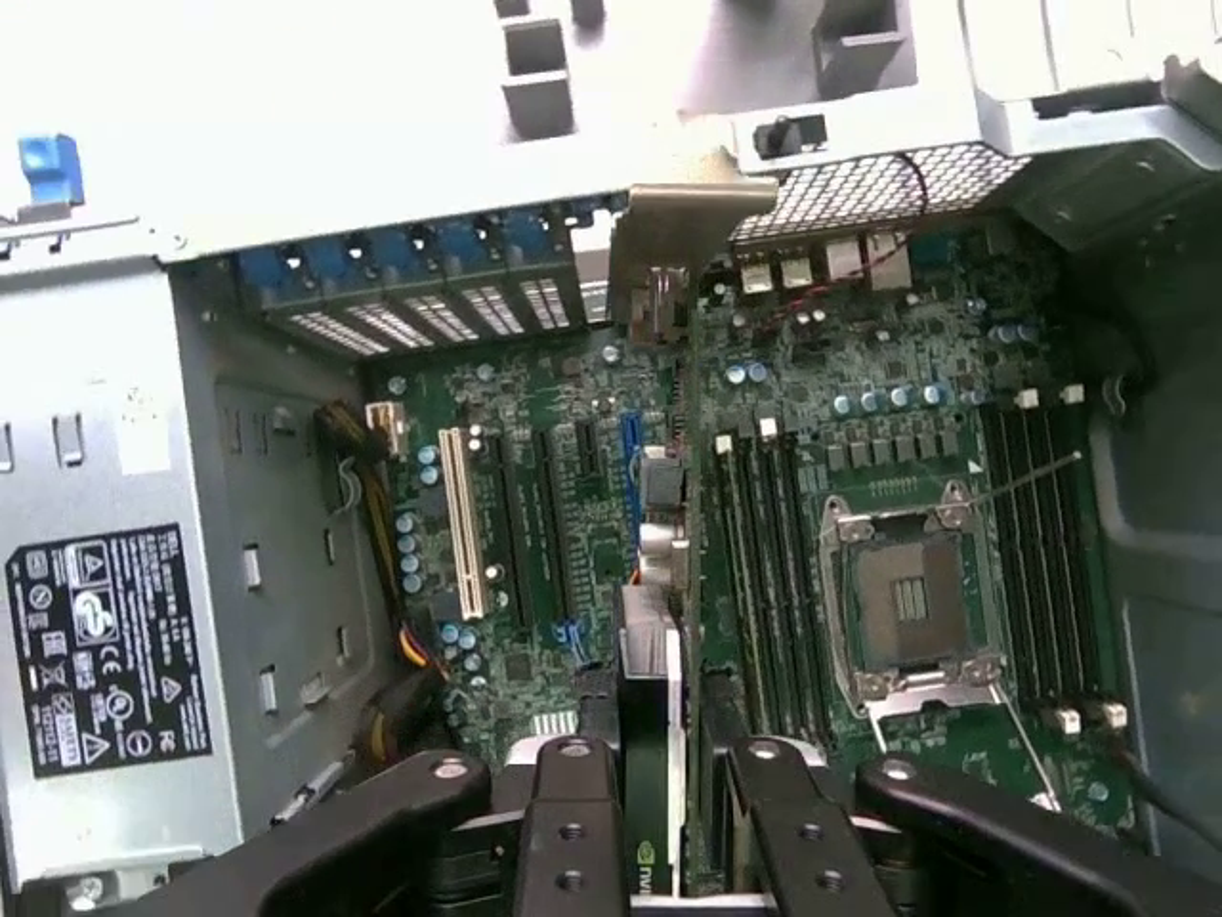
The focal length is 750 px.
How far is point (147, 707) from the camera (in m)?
0.204
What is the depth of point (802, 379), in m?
0.345
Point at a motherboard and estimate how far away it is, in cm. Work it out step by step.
Location: (875, 400)
Edges: (412, 616), (1097, 519)
Size in pixels = sqrt((1097 - 412)^2 + (616 - 519)^2) = 692 px
Physical size: about 31.6 cm
Depth = focal length * physical size / size in pixels = 750 * 31.6 / 692 = 34.2 cm
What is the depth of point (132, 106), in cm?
36.7
